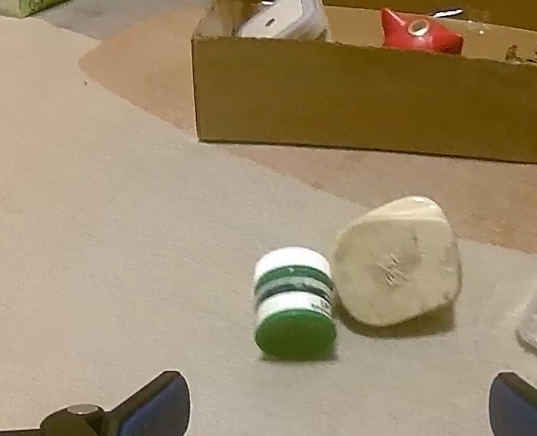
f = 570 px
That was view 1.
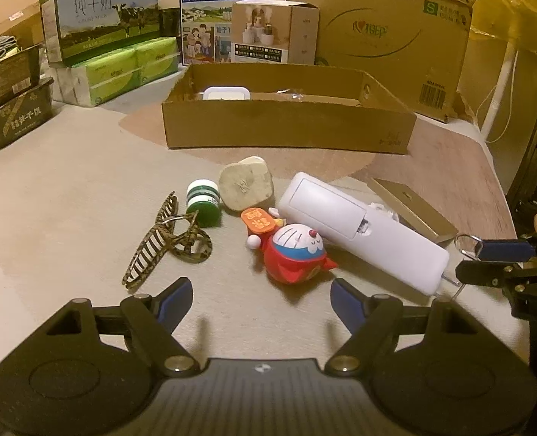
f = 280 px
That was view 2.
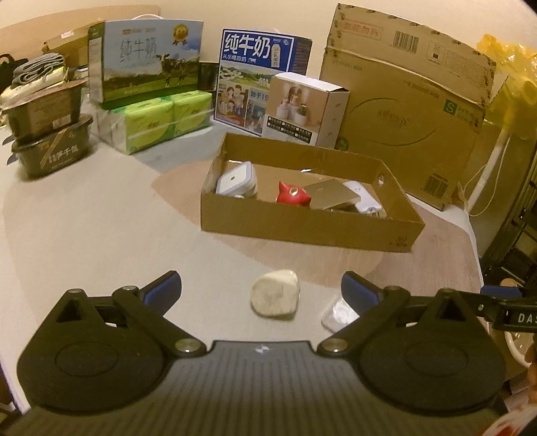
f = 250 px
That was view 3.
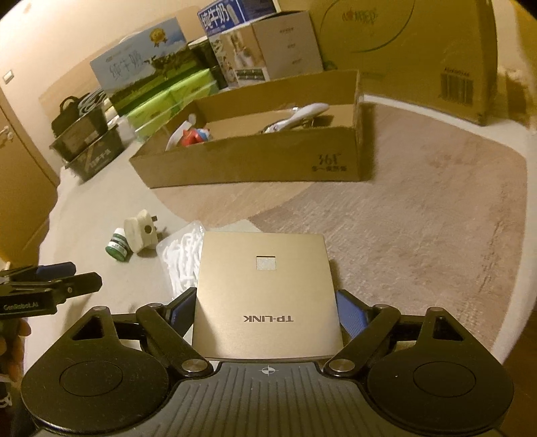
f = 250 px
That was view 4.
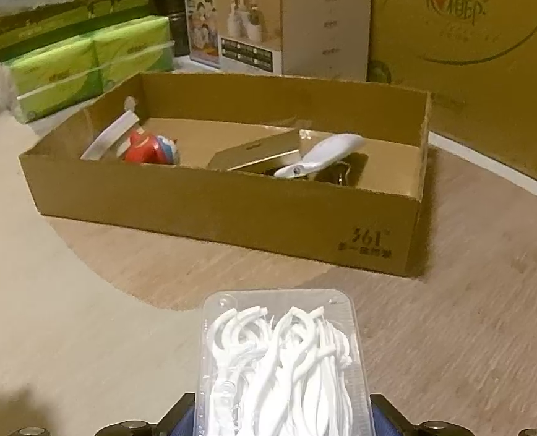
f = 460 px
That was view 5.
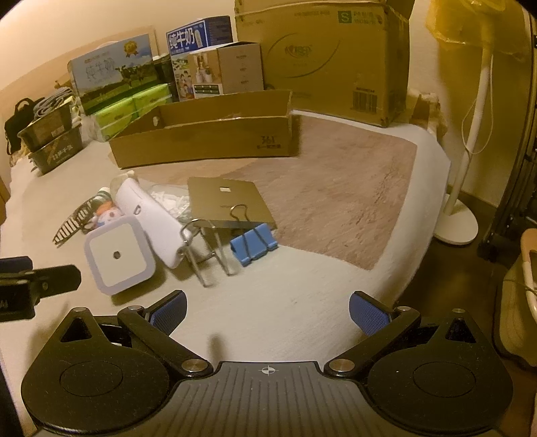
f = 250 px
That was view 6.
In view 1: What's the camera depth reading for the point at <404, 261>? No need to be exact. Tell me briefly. Somewhere near 21 centimetres.
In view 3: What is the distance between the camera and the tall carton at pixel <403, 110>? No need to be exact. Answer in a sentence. I'd say 45 centimetres.
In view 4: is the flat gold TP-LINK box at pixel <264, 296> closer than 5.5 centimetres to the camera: No.
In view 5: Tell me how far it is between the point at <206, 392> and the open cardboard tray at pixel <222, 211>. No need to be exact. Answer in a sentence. I'd say 21 centimetres.
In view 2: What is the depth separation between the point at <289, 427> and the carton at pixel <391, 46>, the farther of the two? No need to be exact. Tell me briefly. 41 centimetres.
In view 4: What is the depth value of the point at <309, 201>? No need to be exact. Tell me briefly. Roughly 25 centimetres.
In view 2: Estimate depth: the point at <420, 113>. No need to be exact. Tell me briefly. Looks like 52 centimetres.
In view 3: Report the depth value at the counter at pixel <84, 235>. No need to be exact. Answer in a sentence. The camera is 29 centimetres from the counter at pixel <84, 235>.
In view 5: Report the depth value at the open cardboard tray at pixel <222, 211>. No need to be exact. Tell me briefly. 33 centimetres from the camera.
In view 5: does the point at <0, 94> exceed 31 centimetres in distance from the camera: Yes.
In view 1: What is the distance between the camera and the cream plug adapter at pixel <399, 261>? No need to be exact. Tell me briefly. Maybe 21 centimetres.
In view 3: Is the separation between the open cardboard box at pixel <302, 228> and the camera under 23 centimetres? No.
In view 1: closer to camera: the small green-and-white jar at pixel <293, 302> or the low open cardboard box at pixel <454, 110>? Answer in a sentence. The small green-and-white jar is nearer.
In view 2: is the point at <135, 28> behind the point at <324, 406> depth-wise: Yes.
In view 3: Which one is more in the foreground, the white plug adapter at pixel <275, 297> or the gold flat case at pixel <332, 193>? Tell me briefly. The white plug adapter, it seems.
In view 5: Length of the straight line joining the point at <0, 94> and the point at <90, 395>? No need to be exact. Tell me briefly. Looks like 67 centimetres.
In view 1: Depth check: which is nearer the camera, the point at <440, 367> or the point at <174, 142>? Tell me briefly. The point at <440, 367>, by the look of it.
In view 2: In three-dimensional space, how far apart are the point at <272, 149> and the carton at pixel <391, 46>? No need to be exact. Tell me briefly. Somewhere around 38 centimetres.
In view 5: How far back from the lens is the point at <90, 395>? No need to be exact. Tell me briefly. Depth: 24 centimetres.
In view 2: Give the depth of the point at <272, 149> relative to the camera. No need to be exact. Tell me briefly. Estimated at 35 centimetres.
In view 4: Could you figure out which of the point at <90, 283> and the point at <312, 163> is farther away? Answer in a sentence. I'd go with the point at <312, 163>.
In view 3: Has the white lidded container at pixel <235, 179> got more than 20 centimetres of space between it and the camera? Yes.
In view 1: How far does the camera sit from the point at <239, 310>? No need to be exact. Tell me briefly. About 24 centimetres from the camera.
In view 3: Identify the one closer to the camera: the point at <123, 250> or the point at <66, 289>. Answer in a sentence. The point at <66, 289> is closer to the camera.
